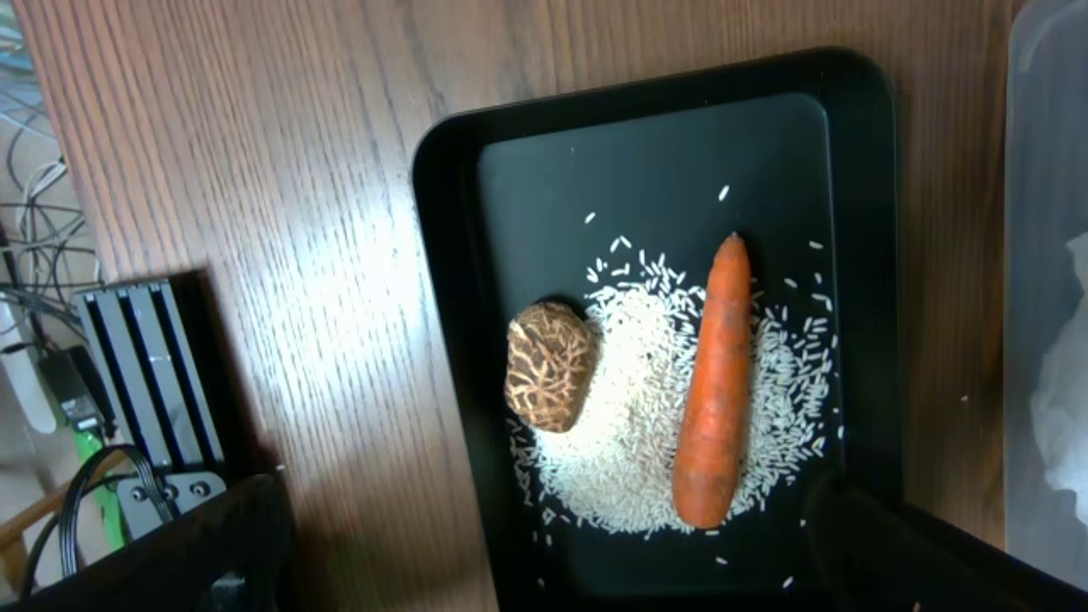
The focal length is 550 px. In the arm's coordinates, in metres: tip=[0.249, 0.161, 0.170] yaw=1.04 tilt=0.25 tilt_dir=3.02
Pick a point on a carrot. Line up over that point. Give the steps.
Carrot: pixel (716, 415)
Going straight down, the gripper lands at: (585, 296)
Error right in the image: about 0.061 m
Error up in the image: about -0.049 m
Image right, in the arm's axes = (cos(yaw), sin(yaw)) = (cos(1.04), sin(1.04)) = (0.506, 0.862)
Image up, in the arm's axes = (-sin(yaw), cos(yaw)) = (-0.862, 0.506)
Move = error right * image right + error up * image up = 0.061 * (0.506, 0.862) + (-0.049) * (-0.862, 0.506) = (0.073, 0.028) m
New position = tip + move = (0.249, 0.161) + (0.073, 0.028) = (0.322, 0.189) m
Length of the move = sqrt(0.073^2 + 0.028^2) = 0.078 m
Lined up already (within 0.02 m)? 0.078 >= 0.02, so no
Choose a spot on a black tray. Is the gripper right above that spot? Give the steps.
Black tray: pixel (772, 128)
Going straight down, the gripper lands at: (585, 296)
Error right in the image: about 0.079 m
Error up in the image: about 0.078 m
Image right, in the arm's axes = (cos(yaw), sin(yaw)) = (cos(1.04), sin(1.04)) = (0.506, 0.862)
Image up, in the arm's axes = (-sin(yaw), cos(yaw)) = (-0.862, 0.506)
Move = error right * image right + error up * image up = 0.079 * (0.506, 0.862) + 0.078 * (-0.862, 0.506) = (-0.027, 0.108) m
New position = tip + move = (0.249, 0.161) + (-0.027, 0.108) = (0.222, 0.269) m
Length of the move = sqrt((-0.027)^2 + 0.108^2) = 0.111 m
Lined up (within 0.02 m)? 0.111 >= 0.02, so no
